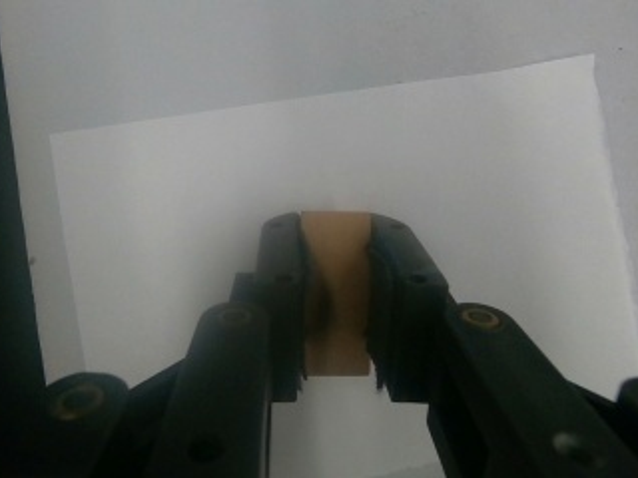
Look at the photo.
### How far away from the viewer does the surface at 363,74 sit, in cm?
12.0 cm

### From the camera, how far is the surface at 553,112, in cm?
12.6 cm

### How far back is the surface at 535,236 relative to the surface at 365,257, as seen by the camera, in cm?
2.9 cm

### What depth does the camera see the surface at 353,439 at, in cm?
11.5 cm

### So how far away from us is the surface at 238,351 in this picture, in cm?
6.4 cm

### How far from the camera would you say the surface at 495,321 is, in cm?
7.3 cm

